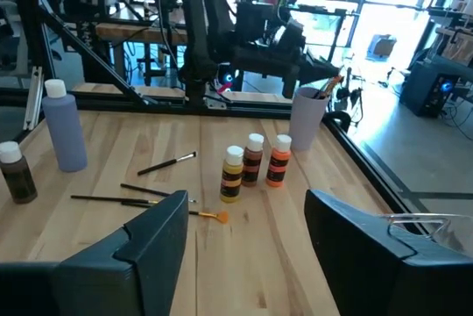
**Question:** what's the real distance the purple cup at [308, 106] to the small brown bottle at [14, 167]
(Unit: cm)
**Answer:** The distance separating the purple cup at [308, 106] and the small brown bottle at [14, 167] is roughly 53.8 centimetres.

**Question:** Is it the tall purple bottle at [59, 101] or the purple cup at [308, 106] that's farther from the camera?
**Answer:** Between the tall purple bottle at [59, 101] and the purple cup at [308, 106], the object deeper in the scene is the purple cup.

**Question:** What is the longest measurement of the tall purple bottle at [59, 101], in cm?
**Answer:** A ruler laid along the tall purple bottle at [59, 101] would read about 16.6 centimetres.

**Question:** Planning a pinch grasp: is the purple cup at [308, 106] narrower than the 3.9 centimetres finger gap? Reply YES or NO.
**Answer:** NO

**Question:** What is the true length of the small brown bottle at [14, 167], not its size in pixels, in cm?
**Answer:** At its longest, the small brown bottle at [14, 167] measures roughly 10.0 centimetres.

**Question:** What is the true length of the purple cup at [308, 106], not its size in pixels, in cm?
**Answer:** The overall length of the purple cup at [308, 106] works out to 14.2 centimetres.

